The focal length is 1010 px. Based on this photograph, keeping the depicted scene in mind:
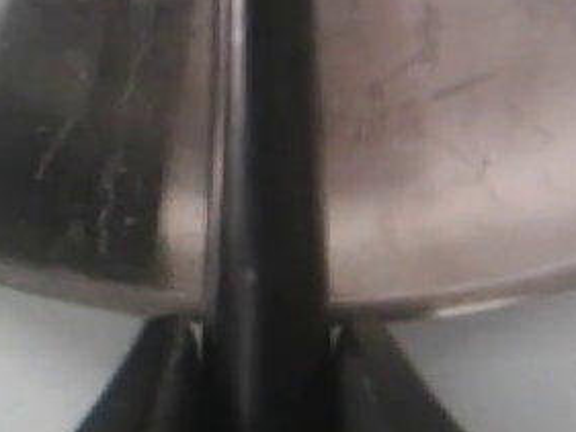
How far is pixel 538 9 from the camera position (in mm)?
147

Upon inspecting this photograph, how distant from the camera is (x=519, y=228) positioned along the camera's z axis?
0.143m

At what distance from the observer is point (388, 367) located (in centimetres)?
10.6

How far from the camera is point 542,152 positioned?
0.473 ft

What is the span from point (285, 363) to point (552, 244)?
1.91 inches

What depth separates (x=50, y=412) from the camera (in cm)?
14.4

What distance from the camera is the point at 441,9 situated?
14.7 cm

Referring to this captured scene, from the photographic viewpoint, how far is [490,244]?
5.62 inches

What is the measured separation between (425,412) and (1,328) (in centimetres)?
7.3

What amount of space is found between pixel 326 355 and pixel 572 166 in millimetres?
51

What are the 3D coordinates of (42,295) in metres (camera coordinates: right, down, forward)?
(-0.035, 0.011, 0.143)

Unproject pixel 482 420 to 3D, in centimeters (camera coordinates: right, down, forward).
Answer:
(2.7, 2.8, 14.1)

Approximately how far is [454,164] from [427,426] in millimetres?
58

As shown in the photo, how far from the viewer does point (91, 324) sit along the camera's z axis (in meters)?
0.145

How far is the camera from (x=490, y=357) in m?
0.143

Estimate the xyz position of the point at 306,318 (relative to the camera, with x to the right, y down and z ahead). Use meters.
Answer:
(0.002, 0.012, 0.116)
